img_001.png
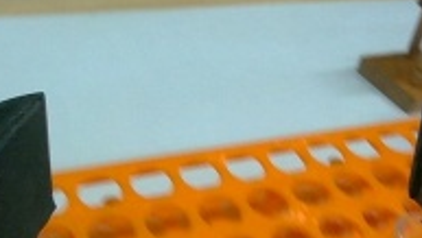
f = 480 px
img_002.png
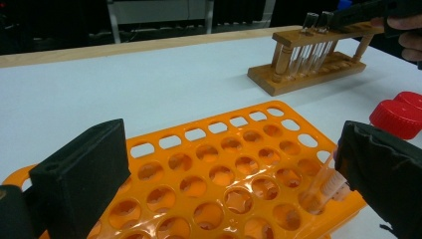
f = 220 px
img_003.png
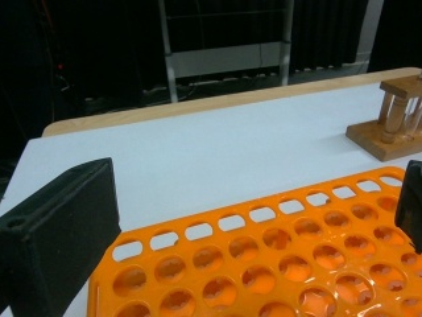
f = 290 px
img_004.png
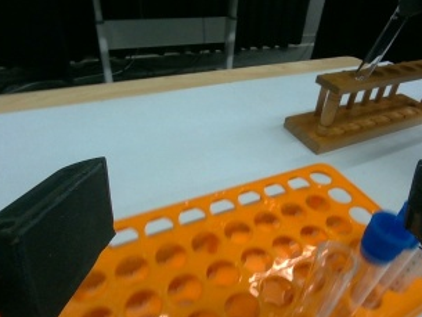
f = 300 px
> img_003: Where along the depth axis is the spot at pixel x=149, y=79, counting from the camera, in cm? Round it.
roughly 218 cm
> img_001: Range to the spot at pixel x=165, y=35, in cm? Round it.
roughly 43 cm
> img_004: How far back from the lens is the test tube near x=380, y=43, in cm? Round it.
roughly 30 cm
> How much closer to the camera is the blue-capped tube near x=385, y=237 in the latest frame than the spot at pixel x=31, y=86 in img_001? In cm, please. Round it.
23 cm
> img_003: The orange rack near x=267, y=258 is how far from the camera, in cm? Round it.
roughly 17 cm
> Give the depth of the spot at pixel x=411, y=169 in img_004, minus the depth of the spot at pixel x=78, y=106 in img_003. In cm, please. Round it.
-150 cm
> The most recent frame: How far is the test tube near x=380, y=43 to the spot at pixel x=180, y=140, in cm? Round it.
roughly 24 cm
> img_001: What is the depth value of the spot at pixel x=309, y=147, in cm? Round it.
roughly 24 cm
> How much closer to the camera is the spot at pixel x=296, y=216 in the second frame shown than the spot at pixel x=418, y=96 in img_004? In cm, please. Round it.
36 cm
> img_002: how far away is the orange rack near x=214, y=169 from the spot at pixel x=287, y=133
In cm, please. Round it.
roughly 8 cm
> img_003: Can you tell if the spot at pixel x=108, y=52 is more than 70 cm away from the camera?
yes
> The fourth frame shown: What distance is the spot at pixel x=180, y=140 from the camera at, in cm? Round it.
roughly 36 cm
